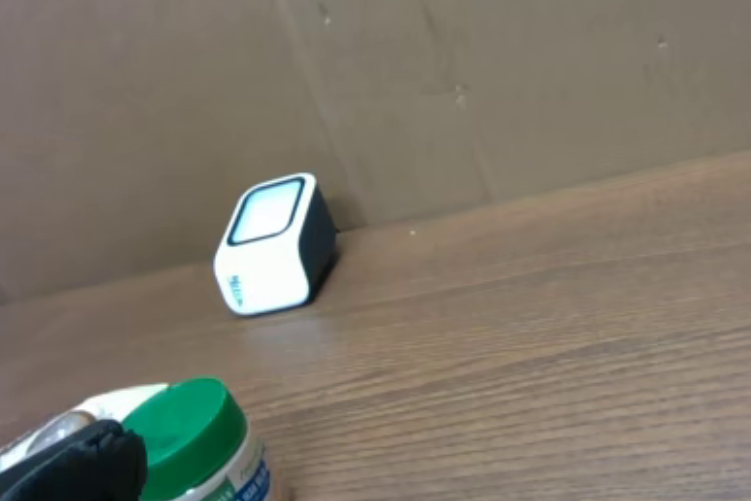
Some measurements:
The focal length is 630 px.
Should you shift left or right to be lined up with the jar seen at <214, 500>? Left.
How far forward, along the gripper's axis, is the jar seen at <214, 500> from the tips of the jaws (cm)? 15.0 cm.
